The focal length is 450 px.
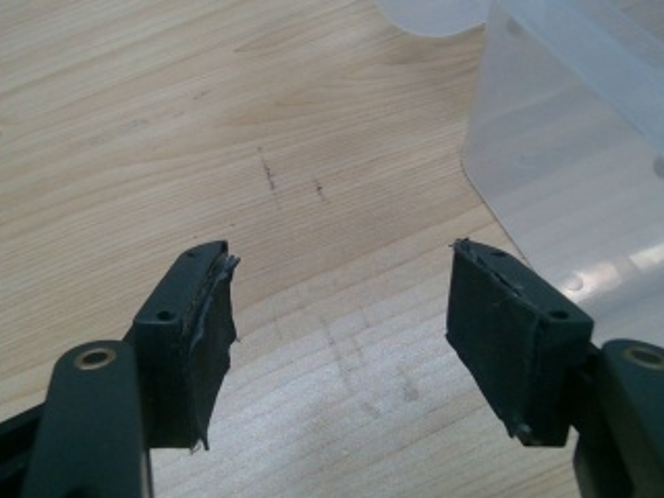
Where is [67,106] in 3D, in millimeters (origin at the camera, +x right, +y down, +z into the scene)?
(-163, -88, 262)

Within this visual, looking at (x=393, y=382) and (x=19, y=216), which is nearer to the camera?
(x=393, y=382)

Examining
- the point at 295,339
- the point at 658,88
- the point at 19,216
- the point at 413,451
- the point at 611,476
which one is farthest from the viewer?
the point at 19,216

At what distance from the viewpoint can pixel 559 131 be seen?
0.471ft

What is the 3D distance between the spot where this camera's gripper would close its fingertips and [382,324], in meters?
0.077

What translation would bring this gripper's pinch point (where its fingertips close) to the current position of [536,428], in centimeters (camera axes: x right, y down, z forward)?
(3.4, 2.5, -3.3)

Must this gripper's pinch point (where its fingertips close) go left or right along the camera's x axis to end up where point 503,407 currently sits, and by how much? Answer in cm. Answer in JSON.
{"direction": "right", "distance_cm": 3.1}

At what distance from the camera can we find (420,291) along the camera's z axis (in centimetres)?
18.9

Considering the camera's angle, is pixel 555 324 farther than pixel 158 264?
No

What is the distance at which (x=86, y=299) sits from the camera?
0.201 m

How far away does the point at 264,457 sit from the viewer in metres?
0.164

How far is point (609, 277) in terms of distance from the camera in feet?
0.495

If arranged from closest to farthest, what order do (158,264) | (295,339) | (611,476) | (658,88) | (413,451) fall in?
(611,476), (658,88), (413,451), (295,339), (158,264)

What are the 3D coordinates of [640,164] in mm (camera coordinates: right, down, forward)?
(78, -21, 120)

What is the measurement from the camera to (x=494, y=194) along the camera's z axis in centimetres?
19.5

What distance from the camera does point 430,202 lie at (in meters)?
0.208

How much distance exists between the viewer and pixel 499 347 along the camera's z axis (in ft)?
0.286

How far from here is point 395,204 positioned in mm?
209

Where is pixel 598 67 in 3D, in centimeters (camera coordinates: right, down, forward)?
(6.2, -4.3, 11.0)

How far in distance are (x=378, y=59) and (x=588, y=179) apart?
0.495ft

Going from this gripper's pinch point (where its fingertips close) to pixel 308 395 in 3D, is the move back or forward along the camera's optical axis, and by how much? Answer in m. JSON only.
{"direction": "forward", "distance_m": 0.060}

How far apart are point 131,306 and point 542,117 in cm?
17.9

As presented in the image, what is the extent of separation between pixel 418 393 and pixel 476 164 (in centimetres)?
10.0

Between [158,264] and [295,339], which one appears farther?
[158,264]

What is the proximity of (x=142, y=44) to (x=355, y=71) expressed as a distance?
145 millimetres

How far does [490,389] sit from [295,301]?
111 mm

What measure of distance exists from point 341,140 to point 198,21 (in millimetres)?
143
